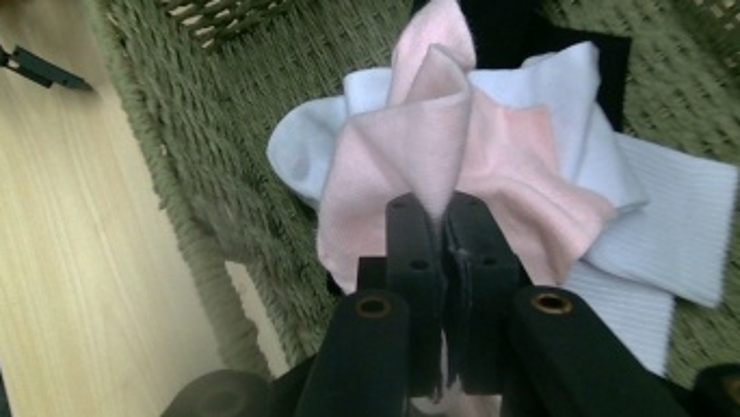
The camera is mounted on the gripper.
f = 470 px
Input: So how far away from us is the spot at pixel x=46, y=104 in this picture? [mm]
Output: 310 millimeters.
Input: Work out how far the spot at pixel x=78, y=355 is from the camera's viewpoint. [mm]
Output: 274 millimeters.
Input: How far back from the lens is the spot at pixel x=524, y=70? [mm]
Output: 221 millimeters.
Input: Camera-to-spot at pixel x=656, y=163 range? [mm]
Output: 220 millimeters.
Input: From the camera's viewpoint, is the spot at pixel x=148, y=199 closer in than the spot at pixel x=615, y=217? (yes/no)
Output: No.
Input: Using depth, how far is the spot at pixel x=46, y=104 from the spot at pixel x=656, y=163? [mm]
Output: 362 millimeters.
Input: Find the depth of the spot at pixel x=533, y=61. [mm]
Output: 226 millimeters.
